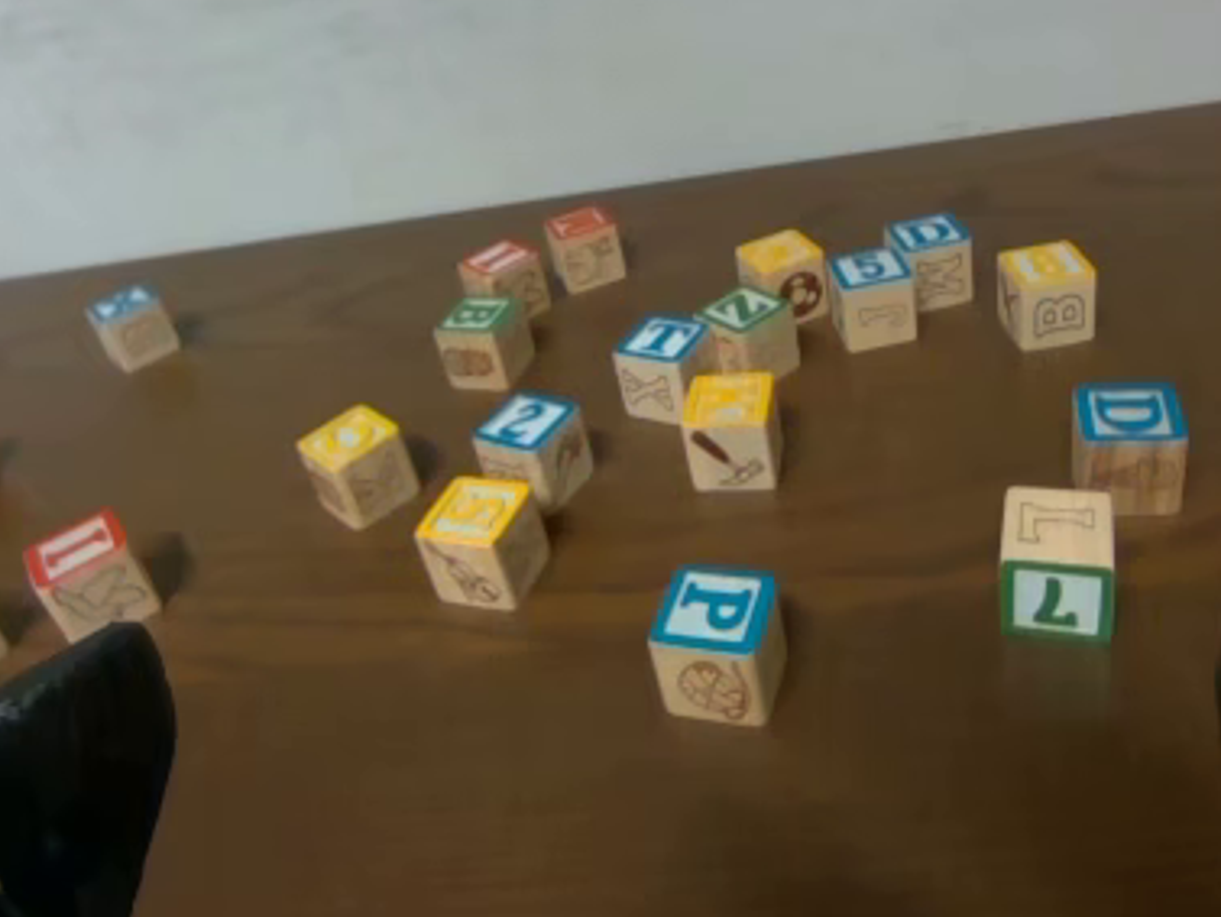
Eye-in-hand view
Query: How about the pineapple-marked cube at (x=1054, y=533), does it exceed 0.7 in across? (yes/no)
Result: yes
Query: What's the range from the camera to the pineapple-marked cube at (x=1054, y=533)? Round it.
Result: I'd estimate 29 cm.
